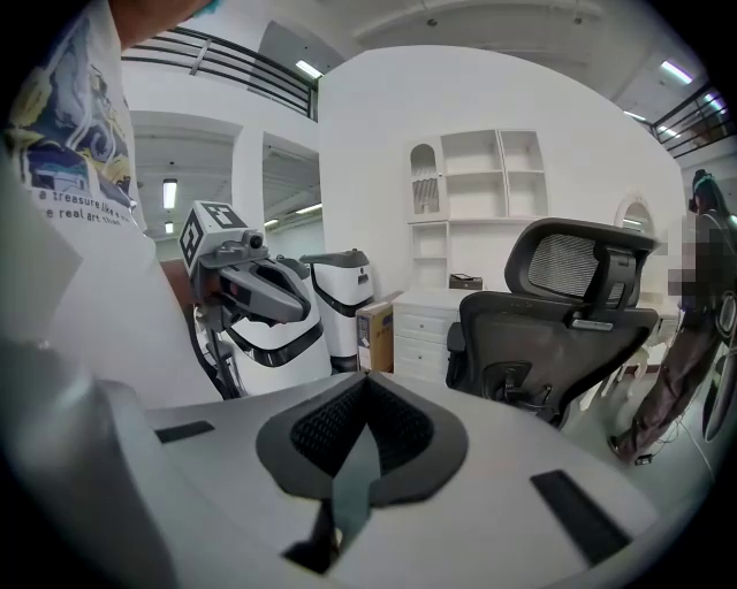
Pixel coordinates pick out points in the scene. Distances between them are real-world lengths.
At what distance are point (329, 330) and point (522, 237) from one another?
4.191ft

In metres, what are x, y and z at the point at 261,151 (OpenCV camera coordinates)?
(-0.990, -1.298, 1.189)

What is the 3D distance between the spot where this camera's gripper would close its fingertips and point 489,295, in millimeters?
317

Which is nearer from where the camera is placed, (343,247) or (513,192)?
(513,192)

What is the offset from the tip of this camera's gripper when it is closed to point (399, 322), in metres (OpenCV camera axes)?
(0.189, 0.138, 0.944)

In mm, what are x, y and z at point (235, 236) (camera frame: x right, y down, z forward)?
(-166, -69, 179)

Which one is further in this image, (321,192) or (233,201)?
(321,192)

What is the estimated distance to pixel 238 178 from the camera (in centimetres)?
111.8

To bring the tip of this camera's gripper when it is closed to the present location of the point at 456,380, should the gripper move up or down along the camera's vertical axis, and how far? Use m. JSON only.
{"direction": "down", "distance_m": 0.387}

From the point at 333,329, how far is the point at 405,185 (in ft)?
3.923

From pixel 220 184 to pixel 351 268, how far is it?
3.201 meters

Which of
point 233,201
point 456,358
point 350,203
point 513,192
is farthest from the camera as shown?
point 350,203

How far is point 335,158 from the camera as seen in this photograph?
5.390ft

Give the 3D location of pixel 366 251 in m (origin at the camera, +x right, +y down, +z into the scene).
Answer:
(-0.027, -0.404, 1.708)

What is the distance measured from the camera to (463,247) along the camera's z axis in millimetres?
1201

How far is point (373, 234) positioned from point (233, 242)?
154.2 centimetres

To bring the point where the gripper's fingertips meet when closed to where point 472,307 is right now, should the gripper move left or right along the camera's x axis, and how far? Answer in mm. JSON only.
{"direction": "right", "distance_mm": 225}

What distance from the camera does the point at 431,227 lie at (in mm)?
1214

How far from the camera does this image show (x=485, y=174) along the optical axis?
882 mm

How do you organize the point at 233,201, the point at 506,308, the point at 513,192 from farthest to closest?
the point at 233,201, the point at 513,192, the point at 506,308

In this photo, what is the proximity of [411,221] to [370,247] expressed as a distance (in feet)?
1.897

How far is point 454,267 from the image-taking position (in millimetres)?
1271

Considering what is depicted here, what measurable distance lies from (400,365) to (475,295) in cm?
94.7

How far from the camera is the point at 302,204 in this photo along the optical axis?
384.7 cm

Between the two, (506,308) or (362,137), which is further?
(362,137)

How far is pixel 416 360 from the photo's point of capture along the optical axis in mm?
1050

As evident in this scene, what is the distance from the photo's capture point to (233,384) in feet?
2.324
